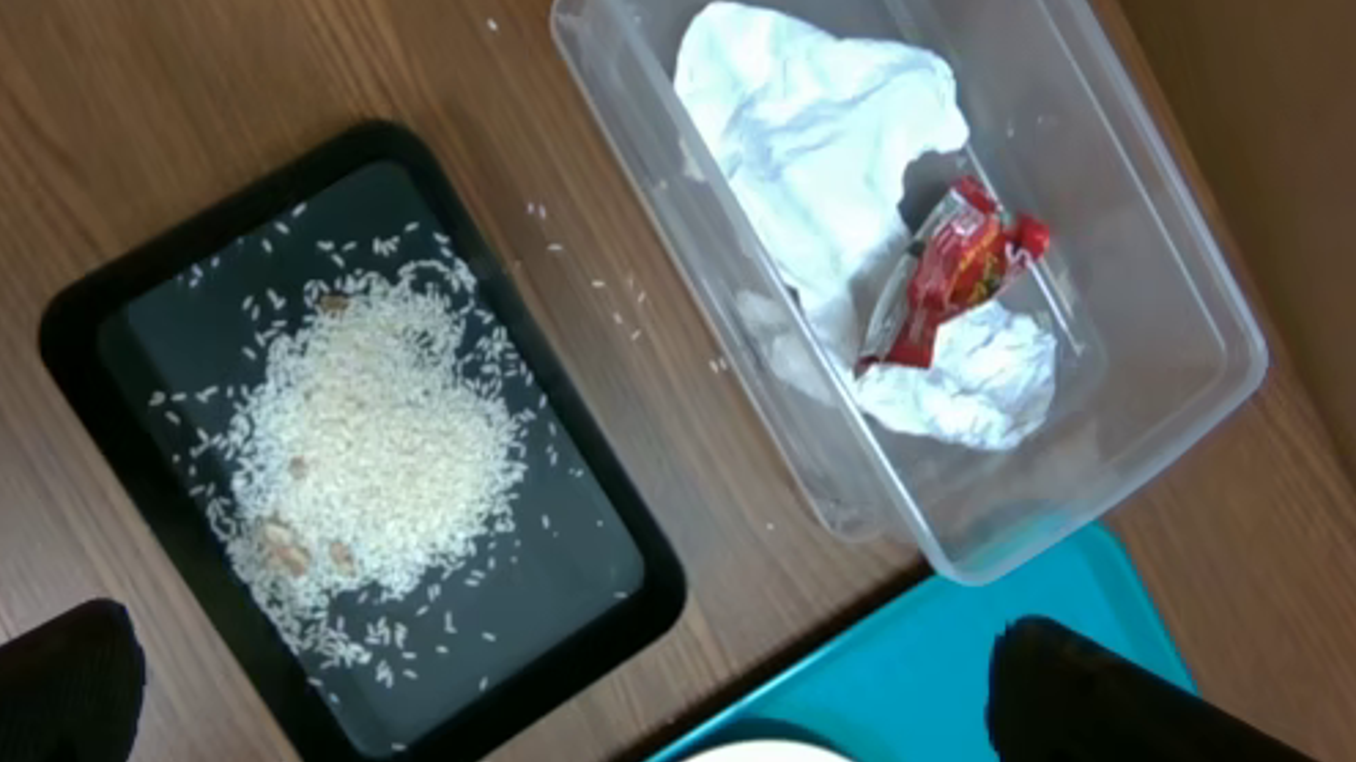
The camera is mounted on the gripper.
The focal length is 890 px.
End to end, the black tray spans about 28.8 cm.
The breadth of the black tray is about 20.0 cm.
